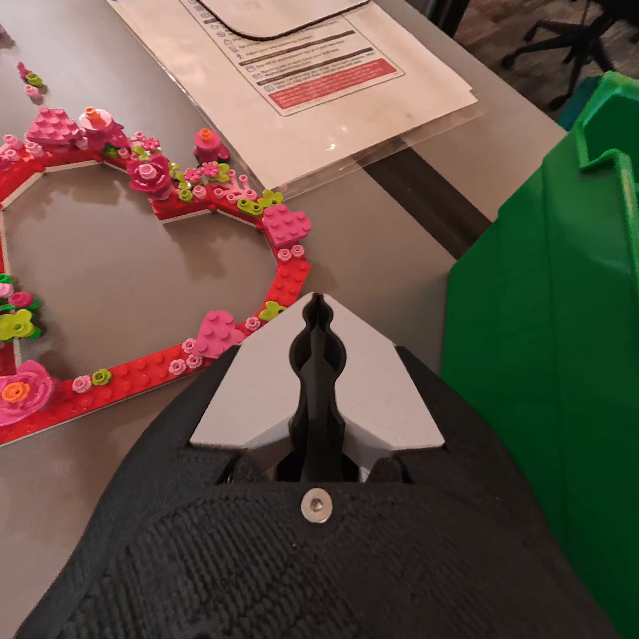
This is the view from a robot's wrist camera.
1. Depth-wise, point (293, 100) or point (221, 414): which comes first?
point (221, 414)
2. I'm trying to tell which is farther from the camera, point (499, 273) or point (364, 177).
point (364, 177)
3. Who is nearer to the camera, point (190, 385) or point (267, 119)?
point (190, 385)
4. Checking: how far is point (101, 475) from my camera right now?
4.8 inches
5. dist point (364, 177) to point (267, 119)?
3.2 inches
6. Any idea how far point (190, 385) is from point (499, 273)?
5.2 inches
